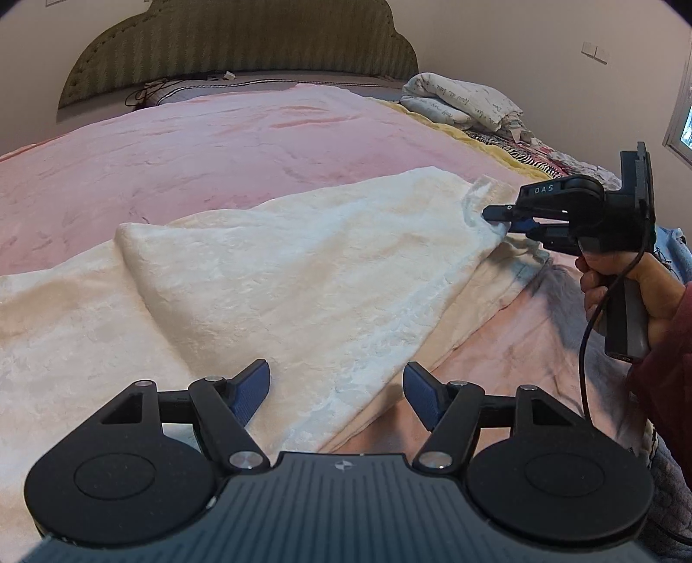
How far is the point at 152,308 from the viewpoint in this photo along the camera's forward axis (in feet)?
0.557

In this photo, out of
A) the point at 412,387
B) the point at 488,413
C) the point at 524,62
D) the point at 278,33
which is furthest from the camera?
the point at 524,62

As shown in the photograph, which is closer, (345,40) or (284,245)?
(284,245)

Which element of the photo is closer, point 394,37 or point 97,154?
point 97,154

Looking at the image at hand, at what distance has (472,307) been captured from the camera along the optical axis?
0.738 feet

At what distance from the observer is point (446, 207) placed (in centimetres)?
32.2

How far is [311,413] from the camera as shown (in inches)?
5.61

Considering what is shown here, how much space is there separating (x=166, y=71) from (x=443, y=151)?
1190 mm

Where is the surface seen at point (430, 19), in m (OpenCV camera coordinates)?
(0.590, -1.825, 1.550)

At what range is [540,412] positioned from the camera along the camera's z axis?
7.7cm

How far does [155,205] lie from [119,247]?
0.303 ft

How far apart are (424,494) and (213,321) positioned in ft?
0.475

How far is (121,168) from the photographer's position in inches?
12.22

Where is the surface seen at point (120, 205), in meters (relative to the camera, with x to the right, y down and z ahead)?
(-0.218, -0.084, 0.256)

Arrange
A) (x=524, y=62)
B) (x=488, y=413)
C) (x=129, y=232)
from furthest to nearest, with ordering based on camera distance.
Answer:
1. (x=524, y=62)
2. (x=129, y=232)
3. (x=488, y=413)

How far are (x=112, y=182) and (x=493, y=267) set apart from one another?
1.345 ft

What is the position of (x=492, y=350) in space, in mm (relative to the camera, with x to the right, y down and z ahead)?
(101, 40, 199)

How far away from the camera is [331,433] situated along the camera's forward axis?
0.136 m

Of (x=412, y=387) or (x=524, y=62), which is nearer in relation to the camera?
(x=412, y=387)

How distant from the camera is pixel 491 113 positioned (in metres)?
0.808

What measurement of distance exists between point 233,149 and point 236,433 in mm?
391

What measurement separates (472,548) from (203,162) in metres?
0.402

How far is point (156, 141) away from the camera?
0.378m
